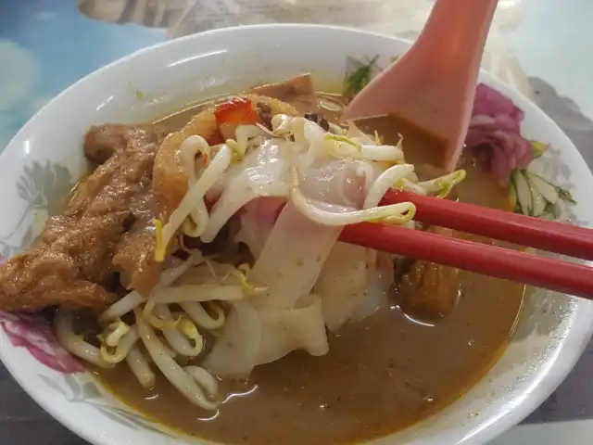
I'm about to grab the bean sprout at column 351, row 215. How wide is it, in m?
0.004 m
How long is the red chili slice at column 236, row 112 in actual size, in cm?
1.4 cm
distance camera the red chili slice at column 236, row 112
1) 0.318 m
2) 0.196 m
1) 0.318 m
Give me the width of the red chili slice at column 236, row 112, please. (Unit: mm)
9 mm
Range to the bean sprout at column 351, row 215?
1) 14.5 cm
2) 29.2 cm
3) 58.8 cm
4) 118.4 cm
2) 29.2 cm
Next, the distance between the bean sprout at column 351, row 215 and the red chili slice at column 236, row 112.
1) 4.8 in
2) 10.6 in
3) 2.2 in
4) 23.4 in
3) 2.2 in
